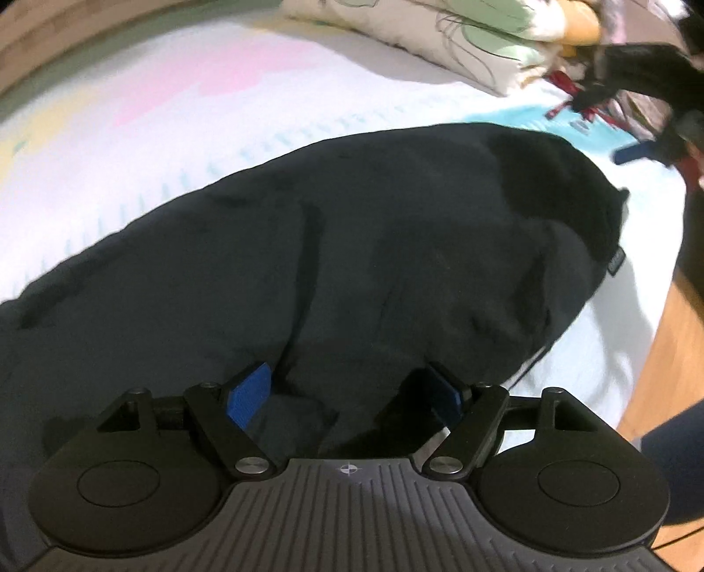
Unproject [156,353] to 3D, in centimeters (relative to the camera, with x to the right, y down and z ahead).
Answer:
(-9.1, 2.8, 13.1)

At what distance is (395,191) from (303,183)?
5.1 centimetres

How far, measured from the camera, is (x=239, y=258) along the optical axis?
153mm

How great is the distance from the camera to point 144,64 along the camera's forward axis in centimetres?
39.4

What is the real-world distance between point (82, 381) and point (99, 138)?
30.0 centimetres

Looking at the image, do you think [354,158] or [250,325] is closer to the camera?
[250,325]

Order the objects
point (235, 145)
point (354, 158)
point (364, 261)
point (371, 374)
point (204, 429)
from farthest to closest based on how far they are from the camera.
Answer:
point (235, 145), point (354, 158), point (364, 261), point (371, 374), point (204, 429)

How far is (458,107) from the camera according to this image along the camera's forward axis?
0.316 m

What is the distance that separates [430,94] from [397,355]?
328 mm

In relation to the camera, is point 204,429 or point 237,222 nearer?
point 204,429

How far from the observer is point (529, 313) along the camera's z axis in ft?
0.493

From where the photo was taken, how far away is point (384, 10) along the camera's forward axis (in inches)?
14.32

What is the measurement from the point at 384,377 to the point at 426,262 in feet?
0.198

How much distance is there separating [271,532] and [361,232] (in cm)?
14.1

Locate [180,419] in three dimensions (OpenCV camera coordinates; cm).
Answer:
(-5.1, 3.8, 8.3)

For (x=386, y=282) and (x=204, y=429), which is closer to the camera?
(x=204, y=429)

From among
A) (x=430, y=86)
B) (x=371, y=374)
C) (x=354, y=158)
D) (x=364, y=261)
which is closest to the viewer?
(x=371, y=374)

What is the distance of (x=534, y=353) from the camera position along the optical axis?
0.480 ft

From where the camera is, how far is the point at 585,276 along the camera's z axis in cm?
16.4

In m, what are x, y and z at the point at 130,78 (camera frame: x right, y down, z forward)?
(-0.370, -0.357, 0.361)

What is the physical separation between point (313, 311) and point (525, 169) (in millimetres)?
173

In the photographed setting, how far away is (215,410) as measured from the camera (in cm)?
8.0

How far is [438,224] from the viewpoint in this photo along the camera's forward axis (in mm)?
169
